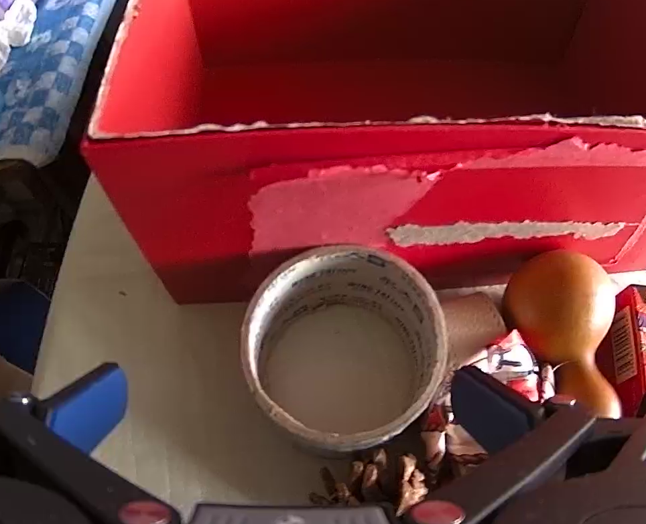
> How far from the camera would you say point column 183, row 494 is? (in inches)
Maybe 8.4 inches.
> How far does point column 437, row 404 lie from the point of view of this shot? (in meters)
Estimated at 0.192 meters.
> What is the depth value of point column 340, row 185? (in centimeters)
Estimated at 17.3 centimeters.
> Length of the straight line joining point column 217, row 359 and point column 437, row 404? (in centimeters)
Around 11.4 centimeters.
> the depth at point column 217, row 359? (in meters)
Roughly 0.247 meters.
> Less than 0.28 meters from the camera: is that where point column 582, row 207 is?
yep
